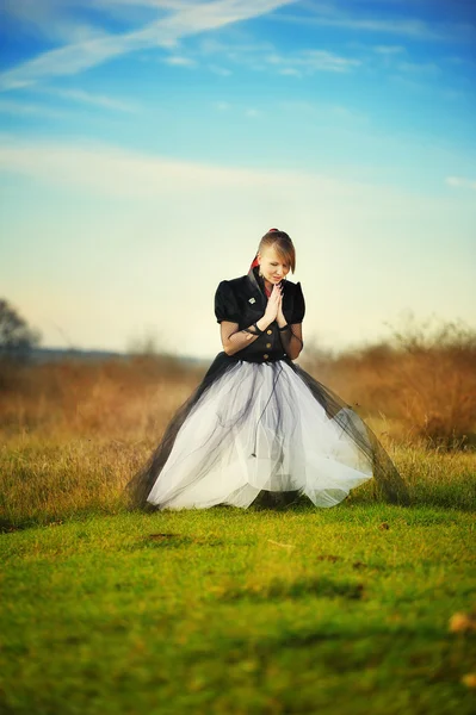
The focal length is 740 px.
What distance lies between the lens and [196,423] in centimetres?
691

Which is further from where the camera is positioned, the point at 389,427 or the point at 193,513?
the point at 389,427

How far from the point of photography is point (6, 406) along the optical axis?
20.2m

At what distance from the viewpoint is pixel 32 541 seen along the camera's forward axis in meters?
6.05

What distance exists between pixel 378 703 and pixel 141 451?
7596 mm

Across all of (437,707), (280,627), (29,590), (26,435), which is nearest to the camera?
(437,707)

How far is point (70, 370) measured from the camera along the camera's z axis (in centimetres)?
1703

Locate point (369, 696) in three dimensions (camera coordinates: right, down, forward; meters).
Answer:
(0.53, 1.37, 2.98)

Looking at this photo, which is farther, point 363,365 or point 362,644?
point 363,365

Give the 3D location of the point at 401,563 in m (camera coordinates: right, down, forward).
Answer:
(1.09, 1.37, 4.93)

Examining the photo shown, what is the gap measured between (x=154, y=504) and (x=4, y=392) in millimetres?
15300

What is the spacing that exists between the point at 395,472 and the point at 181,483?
2050 millimetres

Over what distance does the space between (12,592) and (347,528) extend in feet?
8.98

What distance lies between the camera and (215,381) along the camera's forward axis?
7.06 m

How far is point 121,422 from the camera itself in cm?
1588

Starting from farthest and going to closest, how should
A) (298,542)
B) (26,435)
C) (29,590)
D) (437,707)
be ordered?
(26,435) > (298,542) > (29,590) > (437,707)

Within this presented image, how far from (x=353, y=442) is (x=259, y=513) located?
1.10 metres

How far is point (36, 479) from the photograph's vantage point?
8.50 meters

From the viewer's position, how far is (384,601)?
4.01 metres

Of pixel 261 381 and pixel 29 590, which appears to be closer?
pixel 29 590

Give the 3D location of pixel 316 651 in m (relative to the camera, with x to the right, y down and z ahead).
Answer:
(0.35, 1.30, 3.26)

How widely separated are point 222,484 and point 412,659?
3534 mm

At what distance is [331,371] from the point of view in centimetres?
1847
